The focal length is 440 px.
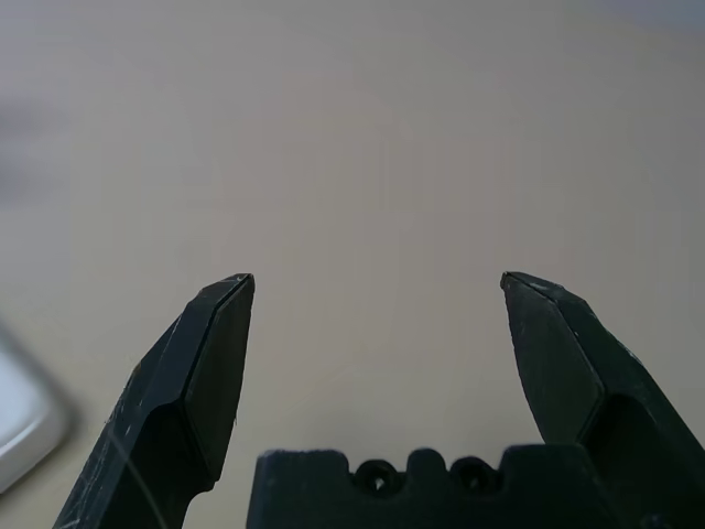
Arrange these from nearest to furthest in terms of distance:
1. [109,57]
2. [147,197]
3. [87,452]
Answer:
1. [87,452]
2. [147,197]
3. [109,57]

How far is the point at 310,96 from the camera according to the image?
440mm

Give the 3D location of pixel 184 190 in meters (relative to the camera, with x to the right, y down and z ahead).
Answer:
(-0.121, -0.055, 0.323)

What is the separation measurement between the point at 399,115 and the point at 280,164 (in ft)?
0.49

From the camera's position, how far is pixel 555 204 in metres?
0.36

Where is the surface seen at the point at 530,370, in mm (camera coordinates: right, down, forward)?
(44, 26, 103)

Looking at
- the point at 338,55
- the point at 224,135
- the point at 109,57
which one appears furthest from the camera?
the point at 338,55

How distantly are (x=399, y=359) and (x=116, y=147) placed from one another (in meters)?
0.28

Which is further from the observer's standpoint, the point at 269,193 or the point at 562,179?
the point at 562,179

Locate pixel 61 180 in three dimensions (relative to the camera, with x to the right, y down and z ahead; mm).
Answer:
(-208, -61, 313)

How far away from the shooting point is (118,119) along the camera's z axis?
37.4cm

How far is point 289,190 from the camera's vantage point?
337mm

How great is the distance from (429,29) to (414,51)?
0.308ft

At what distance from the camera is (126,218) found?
0.972ft

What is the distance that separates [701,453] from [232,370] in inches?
3.63

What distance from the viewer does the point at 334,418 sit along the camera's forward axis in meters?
0.22

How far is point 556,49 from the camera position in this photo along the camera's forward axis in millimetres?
620

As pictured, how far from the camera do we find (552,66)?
22.53 inches

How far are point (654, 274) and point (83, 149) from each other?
1.482 ft

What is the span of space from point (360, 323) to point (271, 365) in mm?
59

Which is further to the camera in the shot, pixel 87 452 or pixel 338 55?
pixel 338 55

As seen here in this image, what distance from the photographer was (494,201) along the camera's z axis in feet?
1.17

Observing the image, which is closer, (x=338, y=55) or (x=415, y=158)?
(x=415, y=158)
